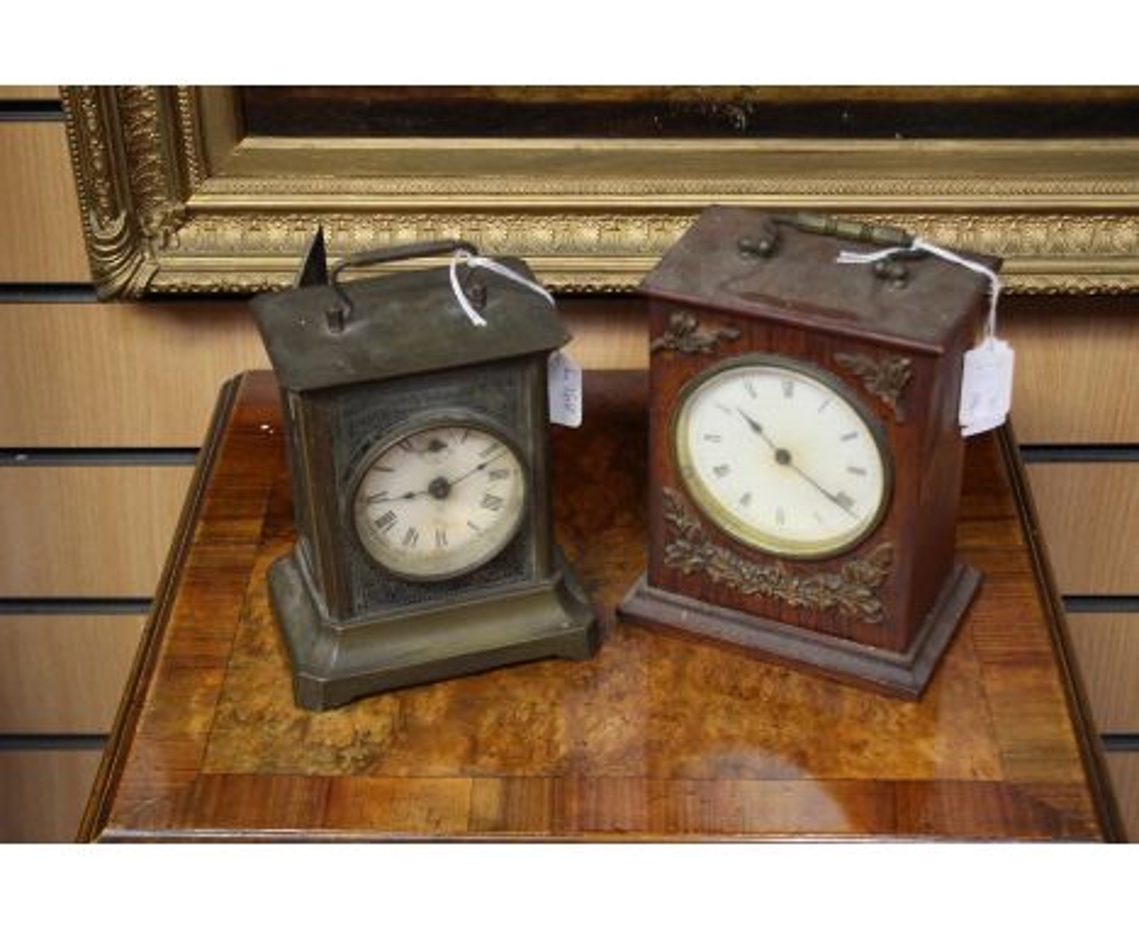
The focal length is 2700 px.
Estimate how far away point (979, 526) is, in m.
1.37
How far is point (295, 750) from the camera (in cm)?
122.3
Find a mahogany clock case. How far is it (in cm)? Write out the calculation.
Position in the image: (909, 421)
Edges: (787, 232), (845, 679)
Size in the image = √((845 − 787)² + (679 − 232)²) = 451 px
Physical size ≈ 20.7 cm
Distance from the camera = focal length × physical size / size in the image = 2700 × 20.7 / 451 = 123.9 cm
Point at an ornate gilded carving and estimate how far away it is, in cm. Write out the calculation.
Position in the image: (775, 575)
Edges: (668, 543), (879, 601)
Size in the image = √((879 − 668)² + (601 − 543)²) = 219 px
Physical size ≈ 10.3 cm
Distance from the camera = focal length × physical size / size in the image = 2700 × 10.3 / 219 = 127.0 cm
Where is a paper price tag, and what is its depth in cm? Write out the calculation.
Position in the image: (986, 385)
Edges: (974, 434), (996, 339)
Size in the image = √((996 − 974)² + (434 − 339)²) = 98 px
Physical size ≈ 4.5 cm
Distance from the camera = focal length × physical size / size in the image = 2700 × 4.5 / 98 = 124.0 cm
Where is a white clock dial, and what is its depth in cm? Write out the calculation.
Position in the image: (782, 458)
Edges: (687, 395), (877, 521)
Size in the image = √((877 − 687)² + (521 − 395)²) = 228 px
Physical size ≈ 10.5 cm
Distance from the camera = focal length × physical size / size in the image = 2700 × 10.5 / 228 = 124.3 cm
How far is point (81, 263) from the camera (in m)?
1.51
